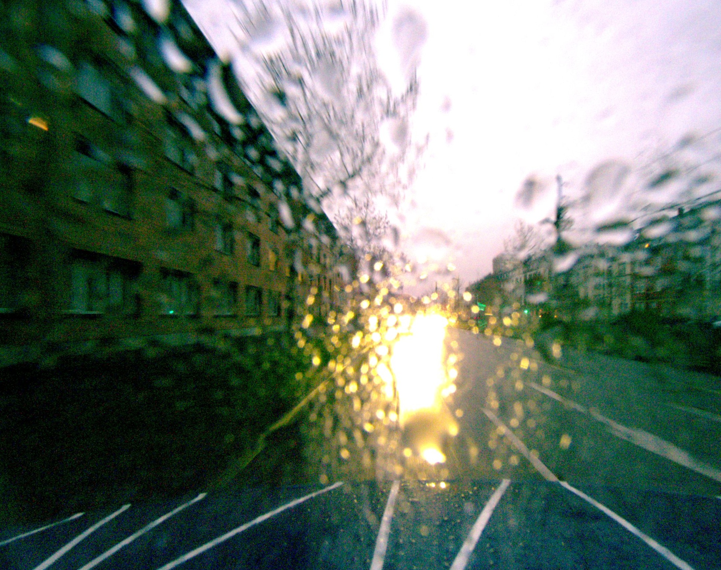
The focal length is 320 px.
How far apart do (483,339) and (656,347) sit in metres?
9.16

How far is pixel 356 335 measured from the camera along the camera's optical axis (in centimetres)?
2221

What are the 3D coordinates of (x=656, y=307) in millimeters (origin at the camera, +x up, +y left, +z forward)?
(-3327, -46287, 45444)

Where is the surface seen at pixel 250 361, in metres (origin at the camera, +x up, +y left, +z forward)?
(-2.54, 3.54, 10.95)

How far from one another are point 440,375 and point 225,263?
14937 millimetres

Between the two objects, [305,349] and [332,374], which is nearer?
[332,374]

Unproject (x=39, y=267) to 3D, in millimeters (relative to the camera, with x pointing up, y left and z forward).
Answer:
(395, 8532, 9907)

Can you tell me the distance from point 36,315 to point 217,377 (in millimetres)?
5667

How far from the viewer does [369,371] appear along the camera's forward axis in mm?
9835

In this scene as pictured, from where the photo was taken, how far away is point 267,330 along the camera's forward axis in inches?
976

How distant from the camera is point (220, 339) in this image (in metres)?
18.3

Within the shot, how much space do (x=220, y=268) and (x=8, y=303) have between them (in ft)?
31.6

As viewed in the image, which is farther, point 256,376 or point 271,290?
point 271,290

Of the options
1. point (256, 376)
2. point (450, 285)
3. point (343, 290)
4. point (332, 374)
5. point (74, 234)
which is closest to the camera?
point (256, 376)

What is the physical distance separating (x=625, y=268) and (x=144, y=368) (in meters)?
68.6

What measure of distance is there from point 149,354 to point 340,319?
4161cm

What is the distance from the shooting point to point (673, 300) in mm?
42227

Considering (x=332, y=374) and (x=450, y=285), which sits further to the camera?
(x=450, y=285)

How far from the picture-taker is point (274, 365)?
956 centimetres

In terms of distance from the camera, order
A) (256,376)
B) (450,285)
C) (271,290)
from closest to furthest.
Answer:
(256,376) < (271,290) < (450,285)

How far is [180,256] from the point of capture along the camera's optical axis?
51.4 feet

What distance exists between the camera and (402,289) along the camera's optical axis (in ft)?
117

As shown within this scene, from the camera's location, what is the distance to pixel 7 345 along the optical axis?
8961 millimetres
